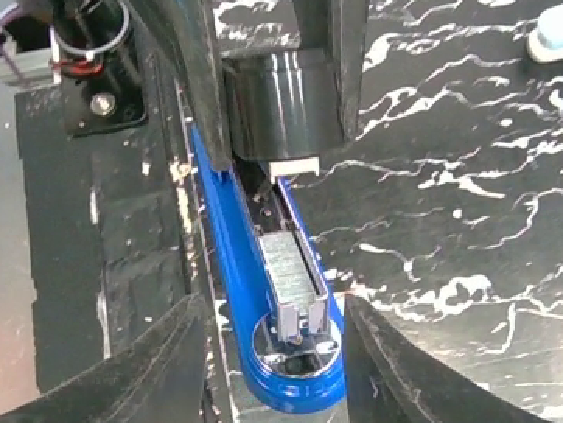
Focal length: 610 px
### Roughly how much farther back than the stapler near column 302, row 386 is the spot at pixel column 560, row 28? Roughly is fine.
The spot at pixel column 560, row 28 sits 30 centimeters further back.

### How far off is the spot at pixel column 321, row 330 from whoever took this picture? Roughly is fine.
I'd estimate 18 centimeters.

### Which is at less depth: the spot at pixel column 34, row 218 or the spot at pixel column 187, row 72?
Closer: the spot at pixel column 187, row 72

